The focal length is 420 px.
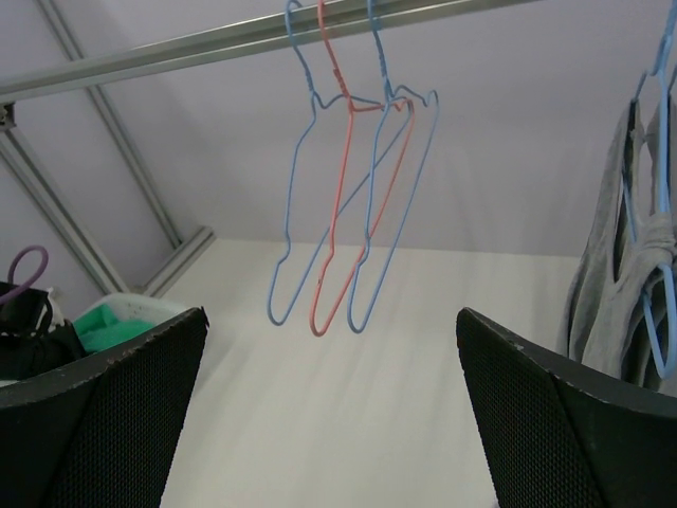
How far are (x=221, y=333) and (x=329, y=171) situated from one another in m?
0.387

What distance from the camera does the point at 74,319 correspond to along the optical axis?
0.911m

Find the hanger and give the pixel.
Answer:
(661, 158)

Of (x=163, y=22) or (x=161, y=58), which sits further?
(x=163, y=22)

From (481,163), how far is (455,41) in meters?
0.204

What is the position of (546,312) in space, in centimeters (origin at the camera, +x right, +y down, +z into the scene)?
(34.3, 9.1, 67.9)

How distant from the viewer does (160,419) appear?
0.111 m

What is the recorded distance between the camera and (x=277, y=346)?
2.459ft

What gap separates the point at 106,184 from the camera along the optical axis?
37.94 inches

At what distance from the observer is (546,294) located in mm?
710

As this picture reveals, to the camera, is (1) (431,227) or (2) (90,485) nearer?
(2) (90,485)

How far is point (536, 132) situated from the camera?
2.157 feet

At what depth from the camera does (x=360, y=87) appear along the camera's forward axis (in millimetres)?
714

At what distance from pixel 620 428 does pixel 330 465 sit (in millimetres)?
552

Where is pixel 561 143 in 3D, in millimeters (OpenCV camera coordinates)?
(354, -182, 654)

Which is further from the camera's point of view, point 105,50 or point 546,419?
point 105,50

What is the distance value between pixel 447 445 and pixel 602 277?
28.5cm

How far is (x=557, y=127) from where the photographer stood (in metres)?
0.641
